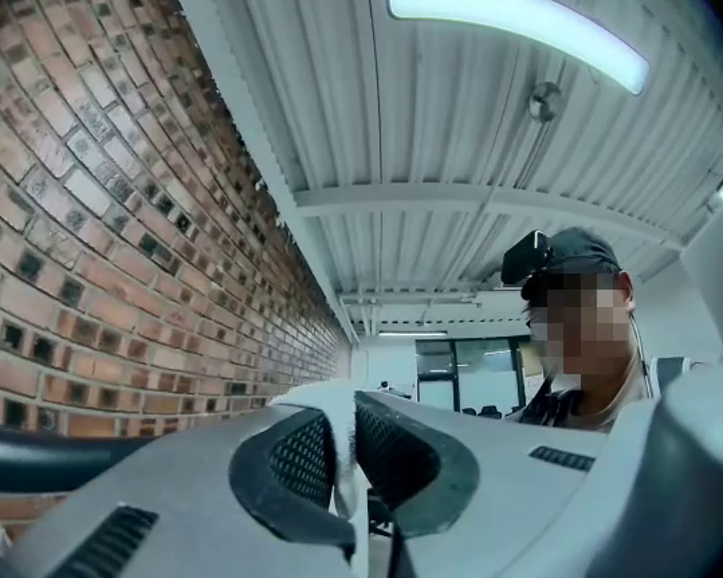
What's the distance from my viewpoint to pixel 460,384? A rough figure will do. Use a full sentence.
Along the camera's viewing axis, pixel 460,384 is 4.1 m out.

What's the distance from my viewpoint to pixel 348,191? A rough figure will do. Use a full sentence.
Along the camera's viewing axis, pixel 348,191 is 1.4 m out.

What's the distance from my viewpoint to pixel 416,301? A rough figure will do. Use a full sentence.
Along the camera's viewing axis, pixel 416,301 is 2.8 m out.

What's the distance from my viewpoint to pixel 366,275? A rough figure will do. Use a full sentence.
Along the camera's viewing axis, pixel 366,275 is 2.6 m out.

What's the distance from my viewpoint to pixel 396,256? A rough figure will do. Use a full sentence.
Along the camera's viewing axis, pixel 396,256 is 2.2 m out.

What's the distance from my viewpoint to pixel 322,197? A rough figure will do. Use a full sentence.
Along the camera's viewing axis, pixel 322,197 is 1.4 m out.

